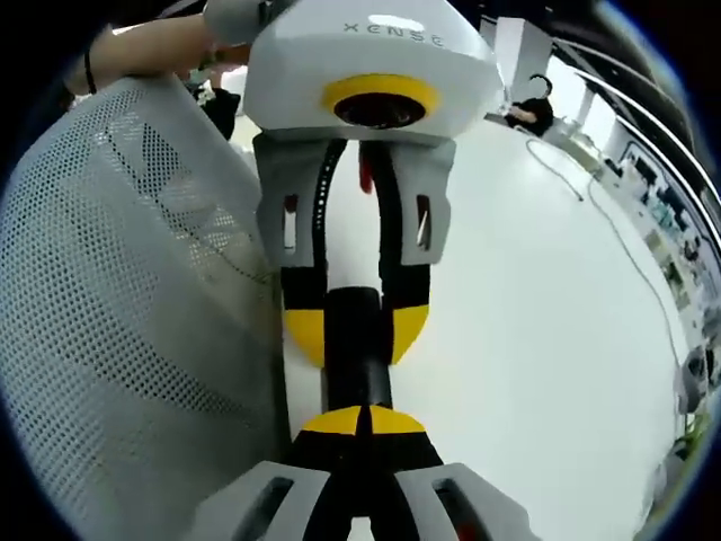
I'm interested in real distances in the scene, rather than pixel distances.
From pixel (468, 319) to pixel (487, 325) it is 19 millimeters.
The actual distance between pixel (524, 209) and pixel (557, 319) is close to 187 millimeters.
Seen from the camera, pixel (524, 209) lies at a depth of 279 millimeters.
Pixel (468, 319) has a depth from the camera of 177 millimeters.
Looking through the camera, pixel (557, 319) is about 179 millimeters away.
The estimated depth of pixel (456, 431) from the camera is 130 millimeters.
